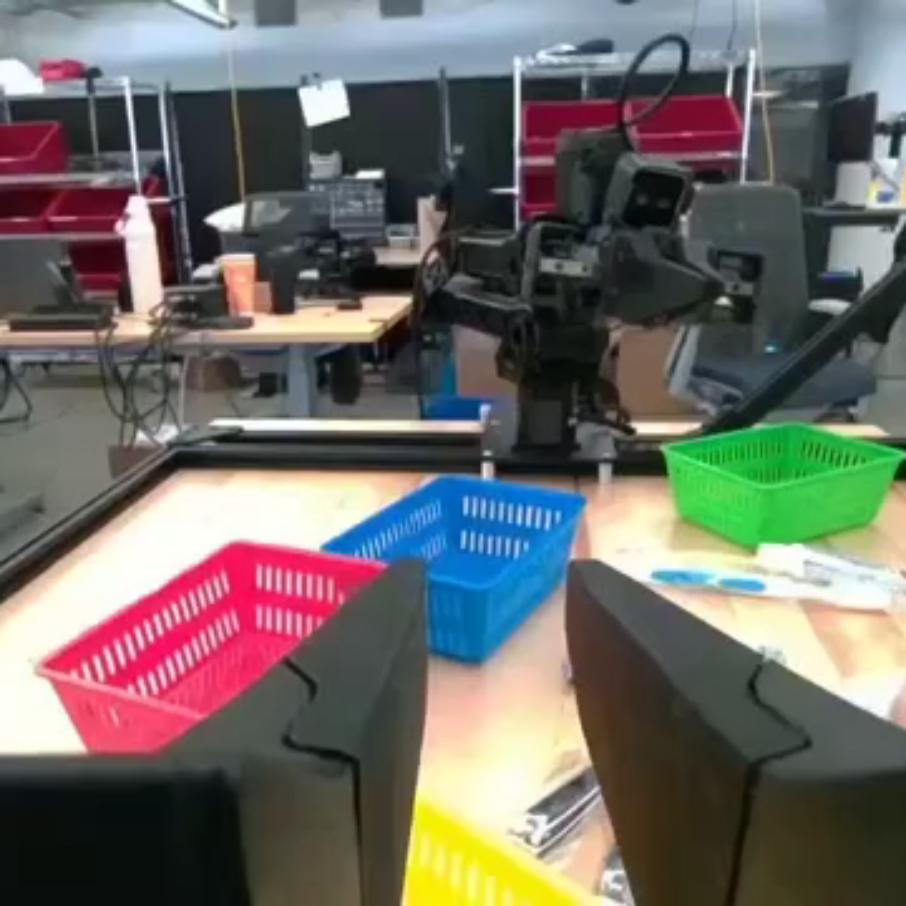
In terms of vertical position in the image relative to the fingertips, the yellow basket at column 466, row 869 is further down.
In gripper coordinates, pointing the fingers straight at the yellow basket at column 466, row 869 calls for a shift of 0.2cm right and 15.3cm down.
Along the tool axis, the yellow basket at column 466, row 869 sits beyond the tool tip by 10.0cm.
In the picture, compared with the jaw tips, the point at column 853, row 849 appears lower.
